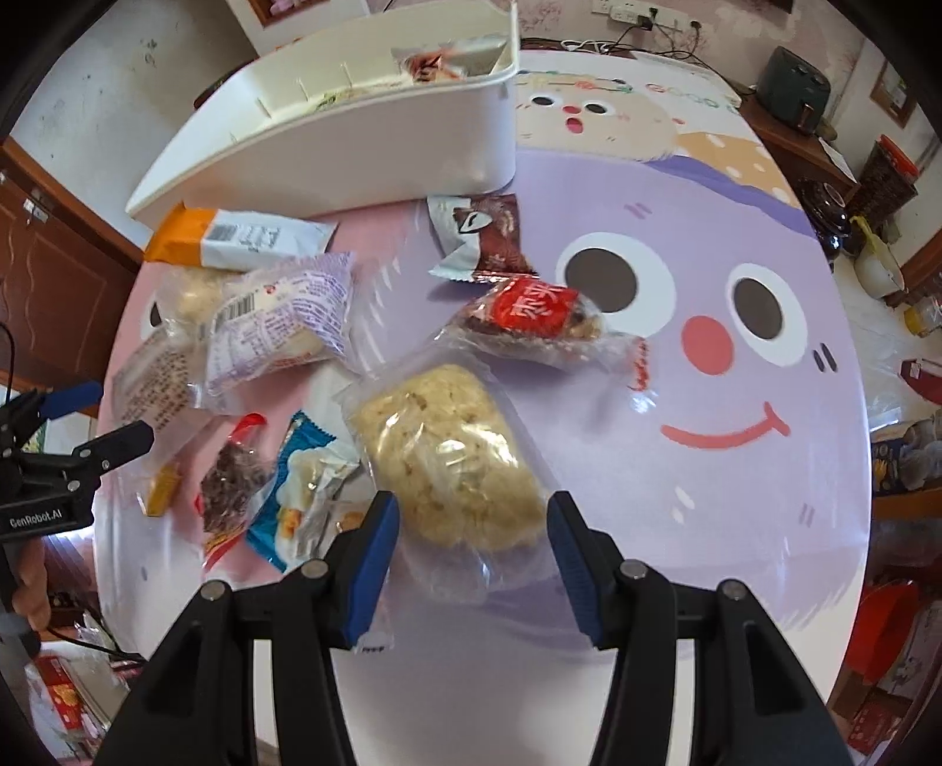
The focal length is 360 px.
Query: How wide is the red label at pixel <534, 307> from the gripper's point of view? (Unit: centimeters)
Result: 2.8 centimeters.
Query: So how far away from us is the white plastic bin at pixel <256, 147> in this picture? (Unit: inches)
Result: 5.2 inches.
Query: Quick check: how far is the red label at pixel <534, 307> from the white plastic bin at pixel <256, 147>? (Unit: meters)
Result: 0.176 meters.
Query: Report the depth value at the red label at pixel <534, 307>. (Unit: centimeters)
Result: 12.7 centimeters.
